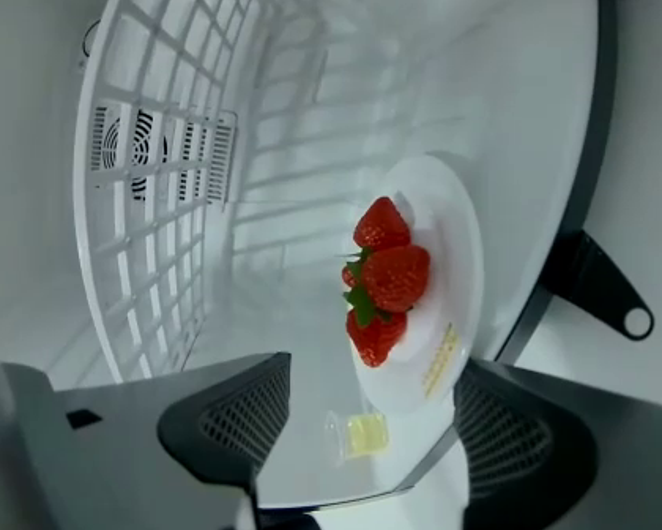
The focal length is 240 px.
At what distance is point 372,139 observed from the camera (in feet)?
0.75

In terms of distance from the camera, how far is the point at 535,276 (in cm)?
7.0

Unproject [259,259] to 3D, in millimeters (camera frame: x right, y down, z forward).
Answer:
(-81, -6, 270)

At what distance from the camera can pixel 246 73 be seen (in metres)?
0.19

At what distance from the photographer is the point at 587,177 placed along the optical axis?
0.05 meters

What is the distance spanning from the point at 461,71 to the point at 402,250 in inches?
4.67

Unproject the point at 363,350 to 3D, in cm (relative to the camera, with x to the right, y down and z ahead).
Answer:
(1.6, 4.5, 12.0)

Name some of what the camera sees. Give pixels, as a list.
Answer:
- wire shelf [166,156]

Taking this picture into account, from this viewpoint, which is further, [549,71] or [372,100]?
[372,100]

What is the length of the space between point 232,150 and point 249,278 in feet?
0.46

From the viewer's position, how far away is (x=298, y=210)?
25.3 cm

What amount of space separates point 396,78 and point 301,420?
1.133 feet

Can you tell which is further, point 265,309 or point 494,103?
point 265,309

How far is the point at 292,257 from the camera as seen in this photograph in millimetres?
273

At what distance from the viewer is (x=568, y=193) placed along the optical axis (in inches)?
2.22

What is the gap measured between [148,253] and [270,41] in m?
0.22

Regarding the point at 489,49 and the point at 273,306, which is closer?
the point at 489,49

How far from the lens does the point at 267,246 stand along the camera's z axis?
0.27 m
